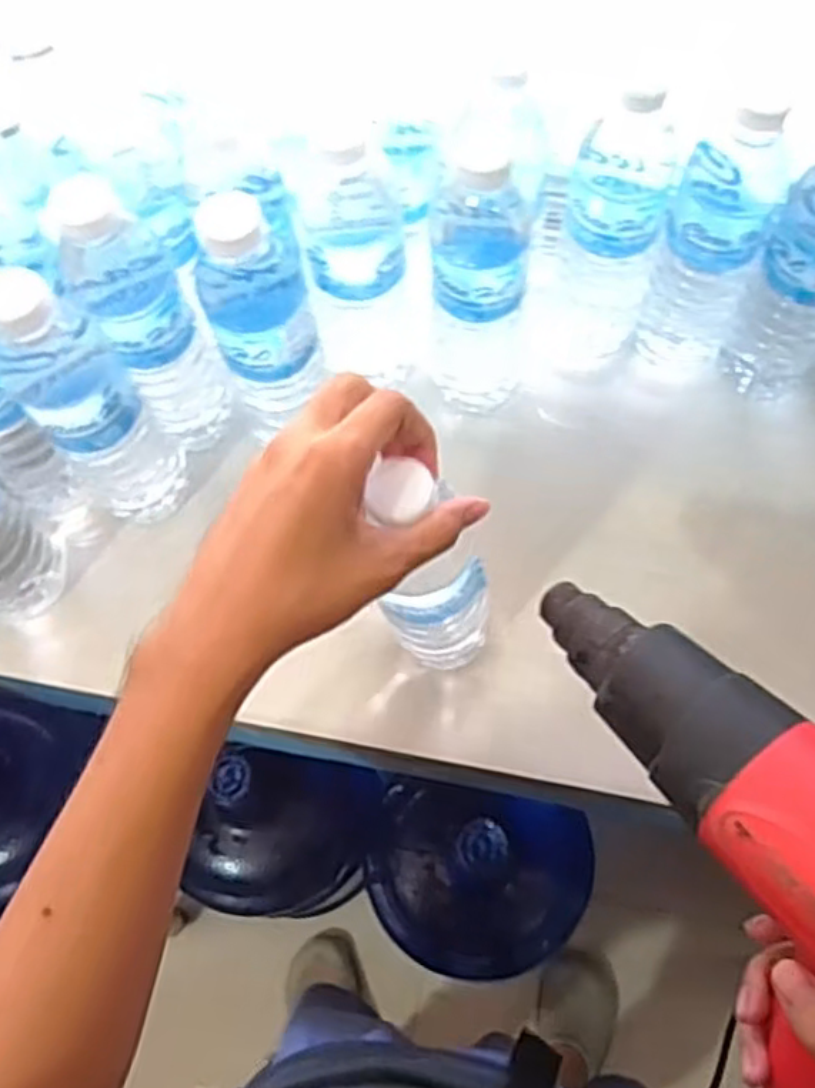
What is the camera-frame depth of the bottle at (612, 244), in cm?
56.7
